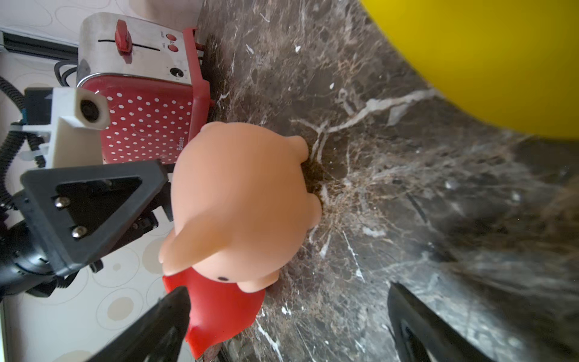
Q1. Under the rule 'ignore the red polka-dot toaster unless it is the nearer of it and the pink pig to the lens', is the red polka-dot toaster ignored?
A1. yes

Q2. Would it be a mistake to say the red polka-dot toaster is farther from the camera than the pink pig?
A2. no

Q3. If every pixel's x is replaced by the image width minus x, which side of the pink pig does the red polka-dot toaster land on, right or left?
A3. right

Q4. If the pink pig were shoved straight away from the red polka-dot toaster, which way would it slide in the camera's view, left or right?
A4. right

